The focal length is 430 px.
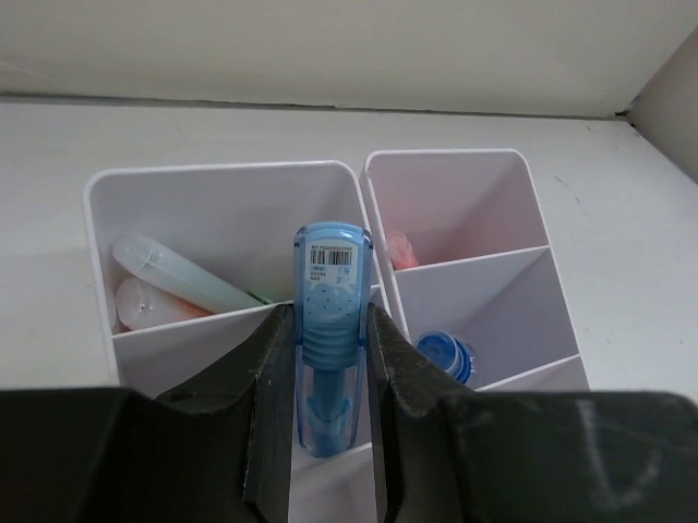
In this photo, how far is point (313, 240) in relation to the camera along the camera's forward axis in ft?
0.453

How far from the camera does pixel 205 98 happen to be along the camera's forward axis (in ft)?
1.319

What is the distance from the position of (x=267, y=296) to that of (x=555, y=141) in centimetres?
48.0

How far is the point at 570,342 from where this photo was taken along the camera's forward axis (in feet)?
0.674

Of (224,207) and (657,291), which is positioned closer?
(224,207)

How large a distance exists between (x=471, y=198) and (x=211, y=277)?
0.140 metres

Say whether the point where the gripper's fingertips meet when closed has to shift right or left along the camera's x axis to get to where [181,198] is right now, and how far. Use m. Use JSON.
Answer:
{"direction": "left", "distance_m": 0.055}

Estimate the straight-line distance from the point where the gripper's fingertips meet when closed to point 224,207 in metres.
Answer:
0.059

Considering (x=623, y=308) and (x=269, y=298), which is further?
(x=623, y=308)

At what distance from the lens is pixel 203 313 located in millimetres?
171

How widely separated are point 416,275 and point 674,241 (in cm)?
45.2

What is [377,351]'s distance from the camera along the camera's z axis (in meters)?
0.100

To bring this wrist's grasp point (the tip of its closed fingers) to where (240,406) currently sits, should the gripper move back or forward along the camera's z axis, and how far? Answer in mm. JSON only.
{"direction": "back", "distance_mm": 84}

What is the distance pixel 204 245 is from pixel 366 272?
0.071 meters

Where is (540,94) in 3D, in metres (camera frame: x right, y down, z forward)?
(0.252, -0.232, 0.567)

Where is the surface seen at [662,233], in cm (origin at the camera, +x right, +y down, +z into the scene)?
(35.3, -3.9, 48.0)

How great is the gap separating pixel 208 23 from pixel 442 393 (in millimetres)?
380

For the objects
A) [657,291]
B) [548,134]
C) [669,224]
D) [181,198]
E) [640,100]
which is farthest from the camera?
[640,100]

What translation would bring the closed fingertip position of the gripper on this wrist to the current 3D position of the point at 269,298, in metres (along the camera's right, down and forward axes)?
(-0.036, -0.001, 0.067)

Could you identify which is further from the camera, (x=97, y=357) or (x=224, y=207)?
(x=97, y=357)

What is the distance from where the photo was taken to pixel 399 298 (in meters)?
0.168

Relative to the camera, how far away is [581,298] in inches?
14.60

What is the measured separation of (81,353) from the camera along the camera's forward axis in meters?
0.226

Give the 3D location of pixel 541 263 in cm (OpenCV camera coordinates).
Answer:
(9.6, -0.2, 21.5)

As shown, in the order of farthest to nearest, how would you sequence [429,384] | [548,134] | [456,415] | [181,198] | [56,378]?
[548,134] > [56,378] > [181,198] > [429,384] > [456,415]

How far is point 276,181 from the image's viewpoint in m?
0.163

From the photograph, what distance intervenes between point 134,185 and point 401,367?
10.7cm
